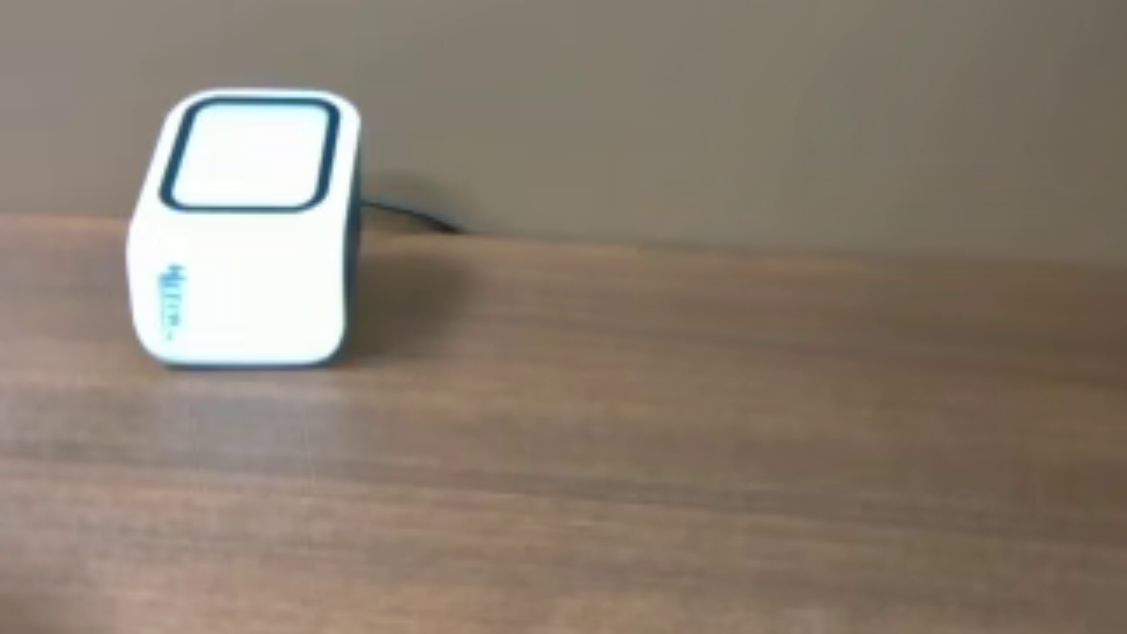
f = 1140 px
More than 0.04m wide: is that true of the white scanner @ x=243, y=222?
yes
